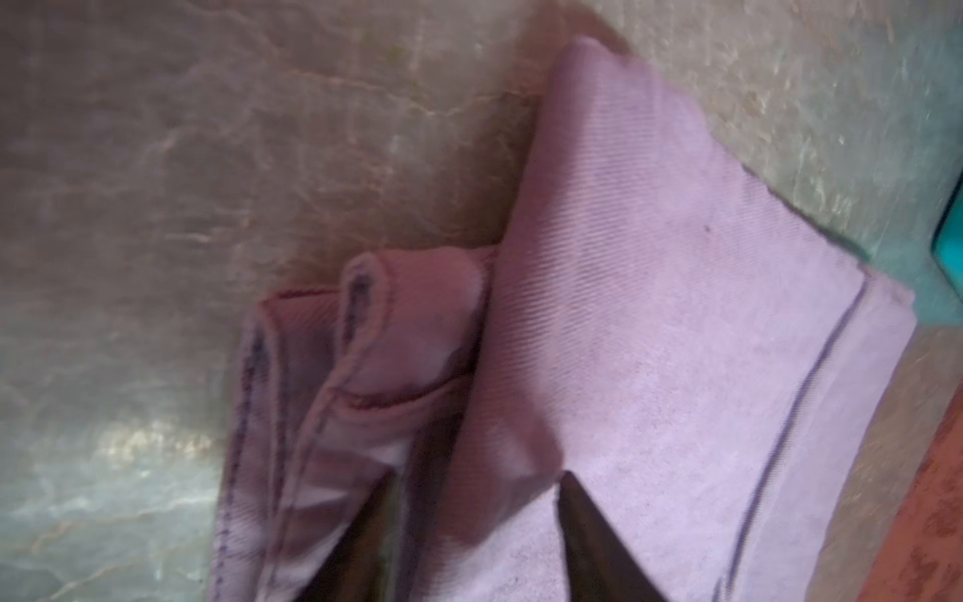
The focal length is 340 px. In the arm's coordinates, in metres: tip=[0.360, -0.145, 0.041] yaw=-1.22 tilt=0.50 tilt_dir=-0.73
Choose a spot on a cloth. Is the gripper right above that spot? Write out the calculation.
Cloth: at (693, 343)
Going straight down, the gripper lands at: (478, 489)
Offset right in the picture ≈ 0.079 m
Offset up in the picture ≈ 0.030 m
Picture right, in the arm's axes = (cos(yaw), sin(yaw)) = (cos(-1.22), sin(-1.22)) = (0.344, -0.939)
Picture up, in the arm's axes = (-sin(yaw), cos(yaw)) = (0.939, 0.344)
Move = offset right × picture right + offset up × picture up = 0.079 × (0.344, -0.939) + 0.030 × (0.939, 0.344) = (0.055, -0.064) m
Goal = tip + move = (0.360, -0.145) + (0.055, -0.064) = (0.415, -0.209) m
Length of the move = √(0.055² + (-0.064)²) = 0.084 m
Lined up (within 0.02 m)? 0.084 ≥ 0.02, so no
